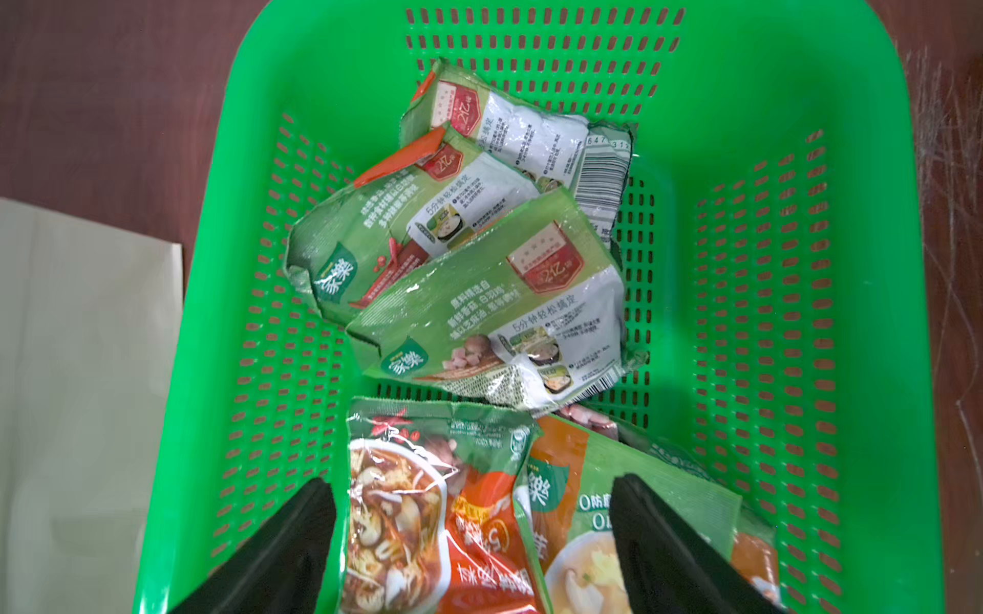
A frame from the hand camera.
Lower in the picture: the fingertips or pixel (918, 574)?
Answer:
In the picture, pixel (918, 574) appears lower than the fingertips.
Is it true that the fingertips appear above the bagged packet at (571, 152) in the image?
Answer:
No.
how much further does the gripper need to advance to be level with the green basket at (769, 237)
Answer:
Approx. 3.6 in.
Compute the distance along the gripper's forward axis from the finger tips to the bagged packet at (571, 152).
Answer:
5.9 in more.
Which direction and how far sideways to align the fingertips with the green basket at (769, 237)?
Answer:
I'd say 5.2 in right.
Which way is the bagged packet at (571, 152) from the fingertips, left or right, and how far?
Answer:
Roughly 2.1 in right for the bagged packet at (571, 152).
